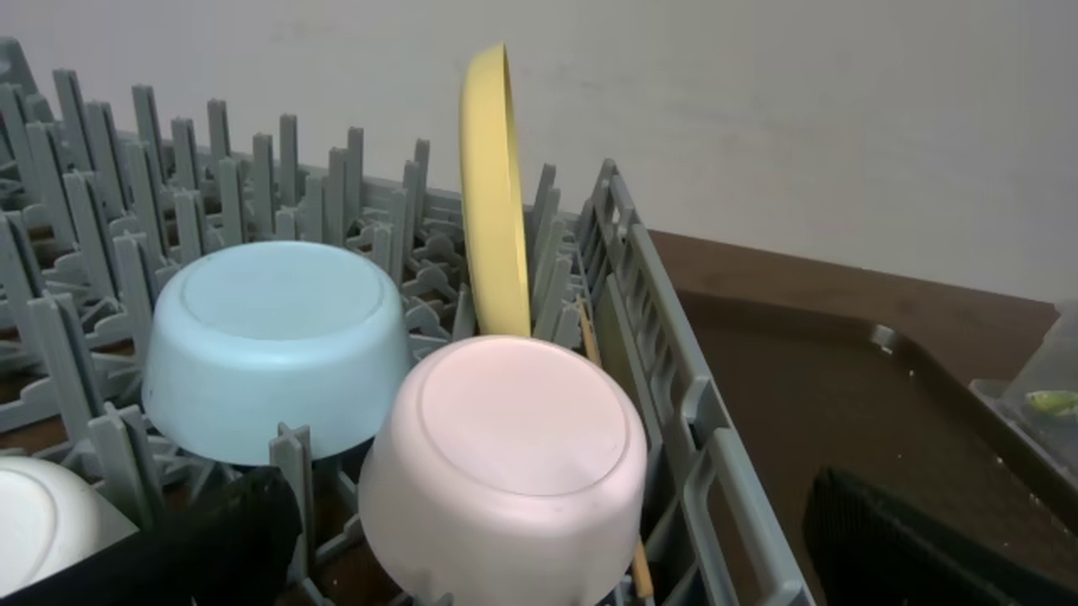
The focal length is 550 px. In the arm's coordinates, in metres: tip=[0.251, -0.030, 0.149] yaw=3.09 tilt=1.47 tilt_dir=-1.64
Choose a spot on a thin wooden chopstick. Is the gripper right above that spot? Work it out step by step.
Thin wooden chopstick: pixel (587, 329)
Where the gripper would land: below the picture
Gap right in the picture ≈ 0.063 m
Gap up in the picture ≈ 0.267 m
Picture right, in the arm's axes = (cos(yaw), sin(yaw)) = (cos(3.09), sin(3.09)) = (-0.999, 0.052)
Picture up, in the arm's axes = (-sin(yaw), cos(yaw)) = (-0.052, -0.999)
Move = gap right × picture right + gap up × picture up = 0.063 × (-0.999, 0.052) + 0.267 × (-0.052, -0.999) = (-0.077, -0.263) m
Goal = tip + move = (0.251, -0.030) + (-0.077, -0.263) = (0.174, -0.293) m
Distance to move = √((-0.077)² + (-0.263)²) = 0.274 m
Lined up (within 0.02 m)? 0.274 ≥ 0.02, so no
